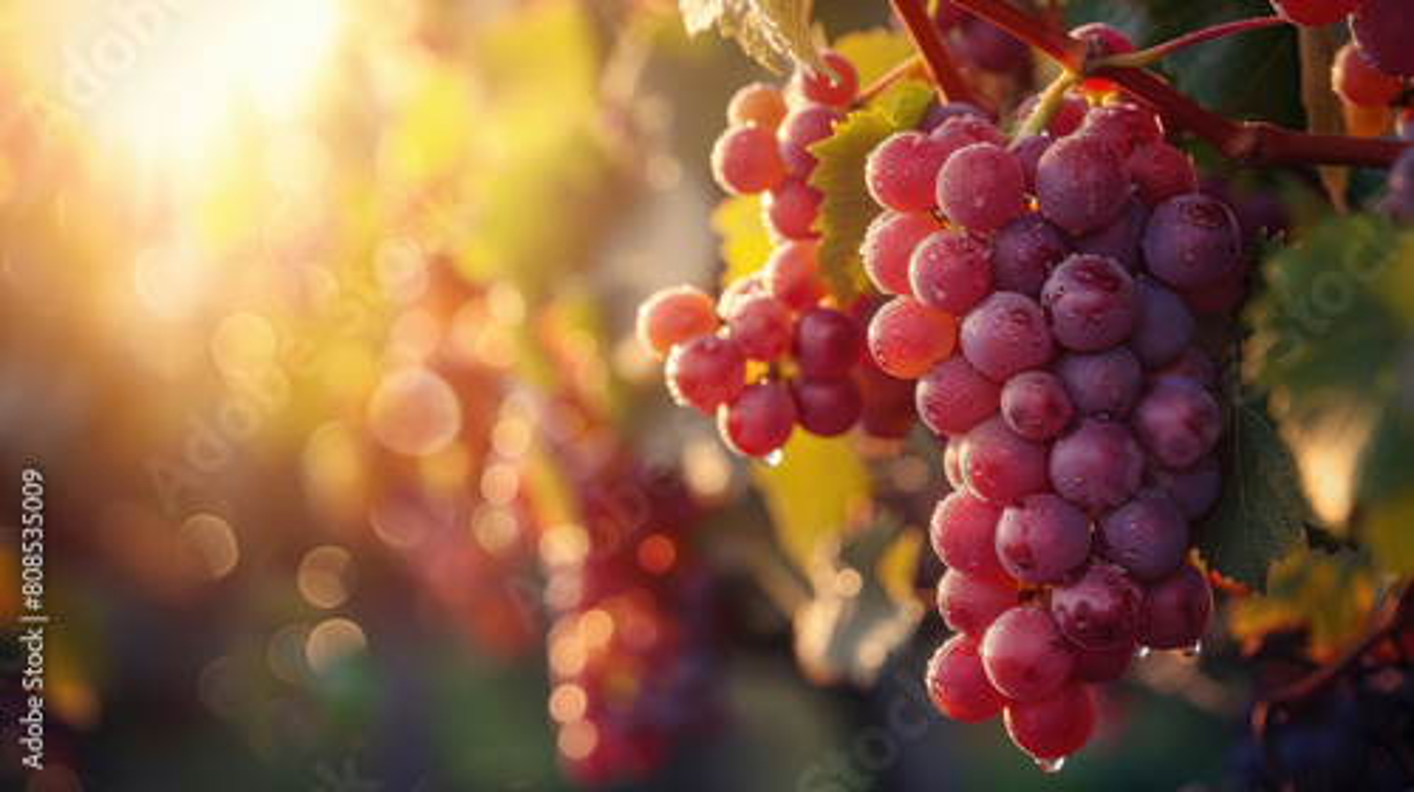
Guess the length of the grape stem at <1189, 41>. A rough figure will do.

approx. 45 mm

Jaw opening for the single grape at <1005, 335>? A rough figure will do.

approx. 19 mm

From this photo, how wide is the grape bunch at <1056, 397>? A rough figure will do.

approx. 66 mm

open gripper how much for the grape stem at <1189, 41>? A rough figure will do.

approx. 3 mm

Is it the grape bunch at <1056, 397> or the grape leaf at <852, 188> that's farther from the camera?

the grape leaf

